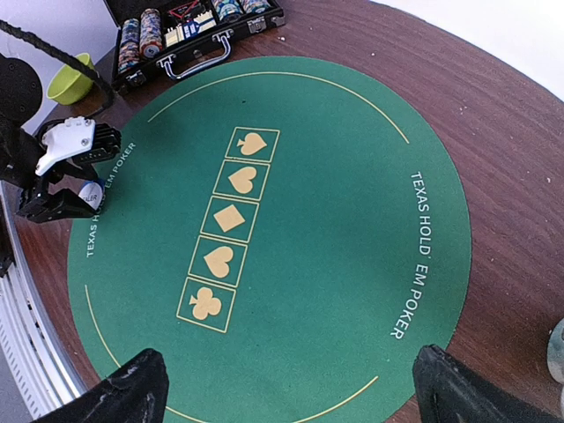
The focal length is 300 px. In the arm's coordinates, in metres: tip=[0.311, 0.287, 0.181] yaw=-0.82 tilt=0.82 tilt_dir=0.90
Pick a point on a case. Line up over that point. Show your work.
Case: at (224, 34)
Going straight down, the gripper lands at: (321, 344)
Error right in the image ≈ -0.115 m
Error up in the image ≈ 0.411 m
Image right, in the arm's axes = (cos(yaw), sin(yaw)) = (cos(-0.82), sin(-0.82)) = (0.682, -0.731)
Image up, in the arm's axes = (-sin(yaw), cos(yaw)) = (0.731, 0.682)
Move = error right · image right + error up · image up = -0.115 · (0.682, -0.731) + 0.411 · (0.731, 0.682) = (0.222, 0.364) m
Target = tip + move = (0.311, 0.287) + (0.222, 0.364) = (0.533, 0.651) m
Distance to move = √(0.222² + 0.364²) = 0.426 m
Lined up already (within 0.02 m)? 0.426 ≥ 0.02, so no
